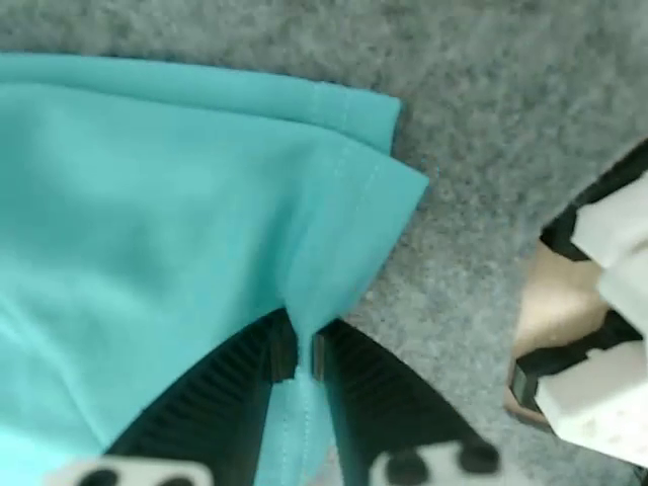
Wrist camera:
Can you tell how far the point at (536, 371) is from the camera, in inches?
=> 5.5 inches
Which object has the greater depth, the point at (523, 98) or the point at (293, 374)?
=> the point at (293, 374)
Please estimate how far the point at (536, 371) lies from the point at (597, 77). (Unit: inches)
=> 3.3 inches
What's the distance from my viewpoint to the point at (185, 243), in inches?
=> 4.2 inches
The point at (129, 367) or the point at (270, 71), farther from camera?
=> the point at (129, 367)
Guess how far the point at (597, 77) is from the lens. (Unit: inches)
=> 3.9 inches
